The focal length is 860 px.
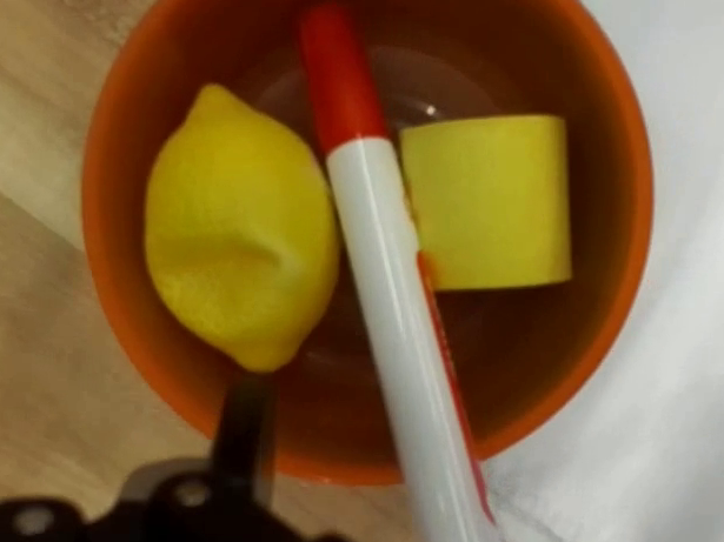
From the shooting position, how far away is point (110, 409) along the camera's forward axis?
9.90 inches

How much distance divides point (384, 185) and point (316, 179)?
16 mm

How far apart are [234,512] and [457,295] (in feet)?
0.430

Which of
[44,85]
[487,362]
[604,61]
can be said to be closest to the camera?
[604,61]

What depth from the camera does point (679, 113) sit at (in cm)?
23.8

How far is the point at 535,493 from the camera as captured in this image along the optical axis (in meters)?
0.244

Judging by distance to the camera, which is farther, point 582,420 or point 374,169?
point 582,420

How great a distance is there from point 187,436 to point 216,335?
0.067 metres

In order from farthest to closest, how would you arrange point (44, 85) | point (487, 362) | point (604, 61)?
point (44, 85) > point (487, 362) > point (604, 61)

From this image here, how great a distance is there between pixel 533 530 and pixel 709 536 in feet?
0.166

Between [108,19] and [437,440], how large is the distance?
15.0 cm

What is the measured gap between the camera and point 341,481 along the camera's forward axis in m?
0.190

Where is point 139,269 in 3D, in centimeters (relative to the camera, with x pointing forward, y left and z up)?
(20.0, 5.2, 0.0)

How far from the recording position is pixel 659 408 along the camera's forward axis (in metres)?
0.245

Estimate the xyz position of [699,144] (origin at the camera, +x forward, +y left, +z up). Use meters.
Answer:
(0.239, -0.092, 0.035)

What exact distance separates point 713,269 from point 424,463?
0.377ft

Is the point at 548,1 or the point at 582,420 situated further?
the point at 582,420

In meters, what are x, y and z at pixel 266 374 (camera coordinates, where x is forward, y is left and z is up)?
(0.220, 0.024, -0.027)

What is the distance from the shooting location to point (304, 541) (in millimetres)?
96

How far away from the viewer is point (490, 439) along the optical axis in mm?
189

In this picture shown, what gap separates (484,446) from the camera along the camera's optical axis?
188mm

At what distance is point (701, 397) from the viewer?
24.5 centimetres

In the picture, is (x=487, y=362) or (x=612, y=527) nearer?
(x=487, y=362)
